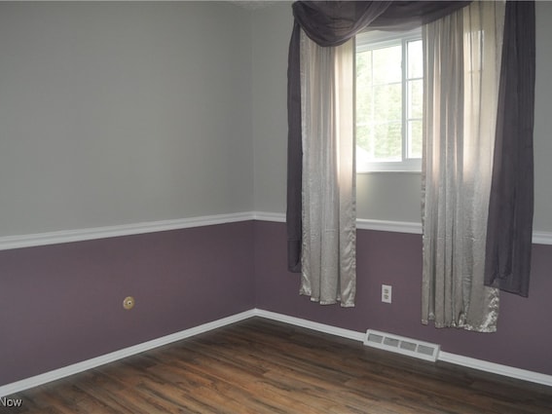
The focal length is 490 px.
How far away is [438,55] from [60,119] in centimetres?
225

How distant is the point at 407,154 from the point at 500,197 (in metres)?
0.73

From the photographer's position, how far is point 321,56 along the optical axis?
3.37 metres

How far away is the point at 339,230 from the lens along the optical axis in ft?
11.0

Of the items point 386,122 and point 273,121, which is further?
point 273,121

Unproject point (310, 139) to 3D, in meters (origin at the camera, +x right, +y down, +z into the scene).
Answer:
(0.24, -0.48, 3.46)

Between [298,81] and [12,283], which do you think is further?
[298,81]

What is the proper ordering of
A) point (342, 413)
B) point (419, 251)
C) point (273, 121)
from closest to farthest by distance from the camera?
1. point (342, 413)
2. point (419, 251)
3. point (273, 121)

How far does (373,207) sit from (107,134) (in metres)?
1.82

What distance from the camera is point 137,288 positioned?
3286 millimetres

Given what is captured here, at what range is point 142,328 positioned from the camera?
333 cm

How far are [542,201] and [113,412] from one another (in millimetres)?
2572

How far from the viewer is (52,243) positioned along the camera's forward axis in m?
2.85

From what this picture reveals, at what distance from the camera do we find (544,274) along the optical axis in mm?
2712

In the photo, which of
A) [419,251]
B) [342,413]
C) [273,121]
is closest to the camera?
[342,413]

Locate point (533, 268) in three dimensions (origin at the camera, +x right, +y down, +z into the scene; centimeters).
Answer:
(146, 35, 274)

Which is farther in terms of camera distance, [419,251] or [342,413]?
[419,251]

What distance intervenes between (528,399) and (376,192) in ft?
4.93

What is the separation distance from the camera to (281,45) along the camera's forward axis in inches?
149

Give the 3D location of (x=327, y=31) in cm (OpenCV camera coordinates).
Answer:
(35, -118, 326)

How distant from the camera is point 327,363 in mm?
3103

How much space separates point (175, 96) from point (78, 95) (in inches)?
28.5

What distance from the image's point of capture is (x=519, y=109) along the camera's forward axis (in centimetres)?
258
